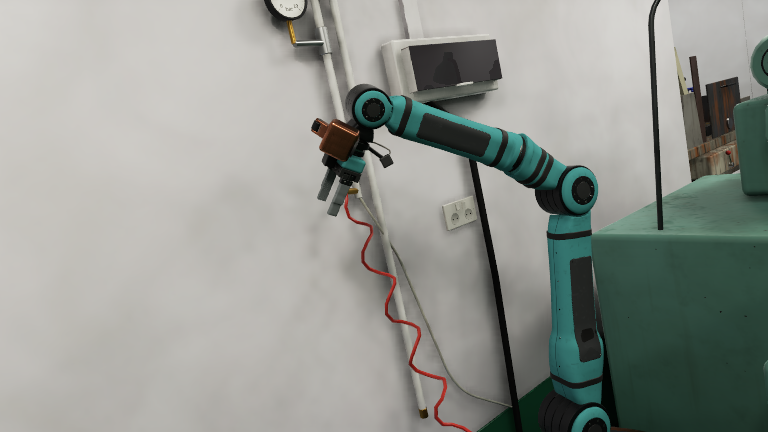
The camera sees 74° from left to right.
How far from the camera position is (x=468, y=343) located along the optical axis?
1.731m

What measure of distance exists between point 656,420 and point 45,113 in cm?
197.2

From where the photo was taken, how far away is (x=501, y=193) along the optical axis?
6.060 feet

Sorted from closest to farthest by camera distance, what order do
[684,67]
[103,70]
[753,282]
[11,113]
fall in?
[11,113] → [103,70] → [753,282] → [684,67]

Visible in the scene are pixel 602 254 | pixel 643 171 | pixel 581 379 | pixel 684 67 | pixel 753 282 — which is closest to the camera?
pixel 581 379

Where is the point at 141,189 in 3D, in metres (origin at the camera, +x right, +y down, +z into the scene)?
(-0.534, -0.058, 1.122)

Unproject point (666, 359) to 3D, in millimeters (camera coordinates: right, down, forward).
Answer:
(914, 464, 1647)

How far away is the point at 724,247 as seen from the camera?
142.9 cm

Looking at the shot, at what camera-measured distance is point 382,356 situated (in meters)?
1.511

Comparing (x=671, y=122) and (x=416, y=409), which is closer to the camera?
(x=416, y=409)

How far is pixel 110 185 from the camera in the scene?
108.5 cm

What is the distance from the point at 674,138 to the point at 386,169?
1937 millimetres

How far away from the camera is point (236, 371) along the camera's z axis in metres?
1.244

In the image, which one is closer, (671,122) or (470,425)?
(470,425)

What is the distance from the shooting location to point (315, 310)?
137.8 cm

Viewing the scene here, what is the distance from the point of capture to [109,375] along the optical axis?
1.078m

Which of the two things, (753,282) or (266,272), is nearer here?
(266,272)

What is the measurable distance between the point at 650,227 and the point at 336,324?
107.4 centimetres

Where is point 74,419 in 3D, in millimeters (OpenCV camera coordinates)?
(-631, 415, 1038)

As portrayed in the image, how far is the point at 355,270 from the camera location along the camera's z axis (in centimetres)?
145.9

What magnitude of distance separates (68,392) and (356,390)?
2.348 ft

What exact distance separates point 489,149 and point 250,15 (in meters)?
0.689

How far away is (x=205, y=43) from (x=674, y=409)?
178.9 centimetres
